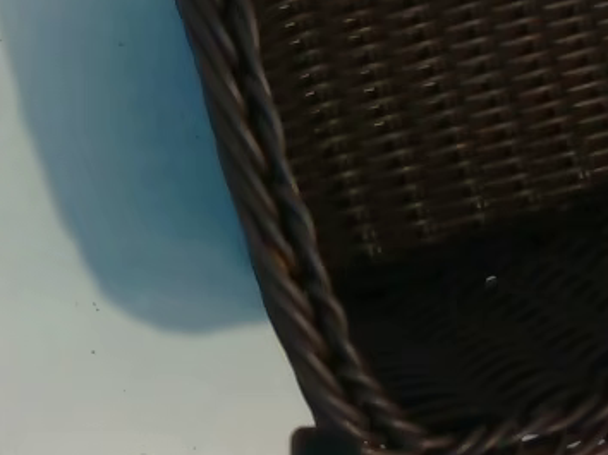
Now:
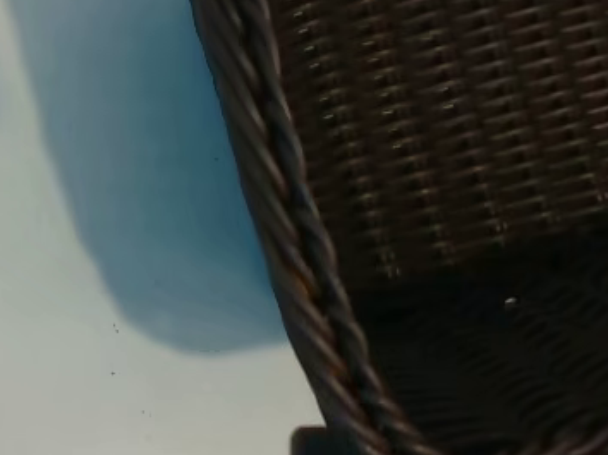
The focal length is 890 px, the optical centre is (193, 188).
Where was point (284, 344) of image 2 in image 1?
[263, 320]
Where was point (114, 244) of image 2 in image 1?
[94, 223]
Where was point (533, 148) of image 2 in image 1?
[514, 126]
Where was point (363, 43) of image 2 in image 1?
[344, 20]
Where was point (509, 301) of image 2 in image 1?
[490, 278]
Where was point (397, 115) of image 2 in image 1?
[379, 93]
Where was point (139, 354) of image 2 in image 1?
[120, 333]
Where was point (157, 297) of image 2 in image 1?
[137, 276]
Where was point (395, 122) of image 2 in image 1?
[377, 100]
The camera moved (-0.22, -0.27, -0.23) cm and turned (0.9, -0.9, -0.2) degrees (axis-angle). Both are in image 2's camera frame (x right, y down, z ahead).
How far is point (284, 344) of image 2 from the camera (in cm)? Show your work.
Match in image 1: (263, 320)
Lens distortion: small
With the camera's turn undone = (263, 320) rotated by (-0.9, 0.9, 0.2) degrees = (277, 335)
Shift in y = 335 - 344 = -9 px, too small to triangulate
Estimated depth ≈ 32.6 cm
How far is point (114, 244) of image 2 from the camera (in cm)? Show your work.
Match in image 1: (94, 223)
Lens distortion: small
With the camera's turn undone = (94, 223) rotated by (-0.9, 0.9, 0.2) degrees = (108, 237)
Shift in y = 237 - 244 = -7 px, too small to triangulate
Estimated depth ≈ 31.5 cm
